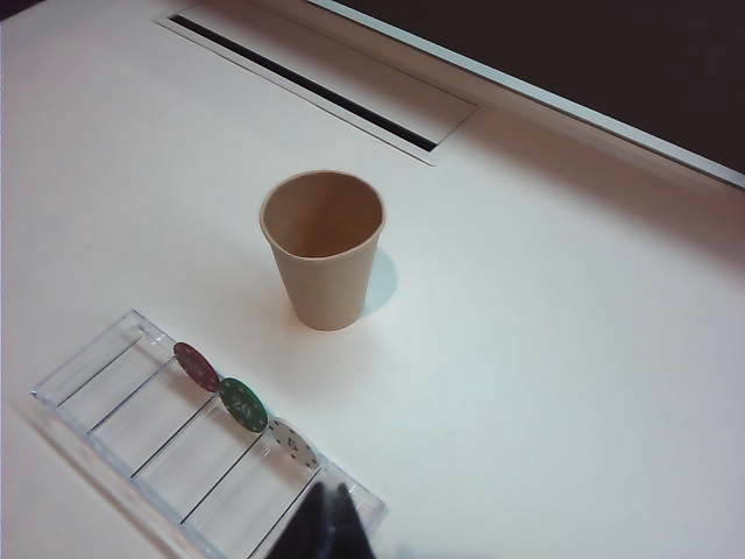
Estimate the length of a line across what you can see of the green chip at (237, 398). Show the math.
Real span ≈ 3.7 cm
Edge pixels: (222, 381), (263, 428)
Span in pixels = sqrt((263 - 222)^2 + (428 - 381)^2) = 62 px
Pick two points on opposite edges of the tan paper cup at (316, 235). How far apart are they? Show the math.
Real span ≈ 10.1 cm
Edge pixels: (297, 314), (333, 171)
Span in pixels = sqrt((333 - 297)^2 + (314 - 171)^2) = 147 px
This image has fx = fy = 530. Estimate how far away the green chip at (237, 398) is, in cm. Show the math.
Distance from the camera = focal length * real span / span in pixels = 530 * 3.7 / 62 = 31.6 cm
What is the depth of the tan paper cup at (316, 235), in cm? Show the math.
Distance from the camera = focal length * real span / span in pixels = 530 * 10.1 / 147 = 36.4 cm
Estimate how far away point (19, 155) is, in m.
0.472
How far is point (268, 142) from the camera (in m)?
0.496
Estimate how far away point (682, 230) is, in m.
0.446
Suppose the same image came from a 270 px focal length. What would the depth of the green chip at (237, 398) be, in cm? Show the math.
Distance from the camera = focal length * real span / span in pixels = 270 * 3.7 / 62 = 16.1 cm
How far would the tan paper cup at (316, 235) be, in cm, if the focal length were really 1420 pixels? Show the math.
Distance from the camera = focal length * real span / span in pixels = 1420 * 10.1 / 147 = 97.6 cm
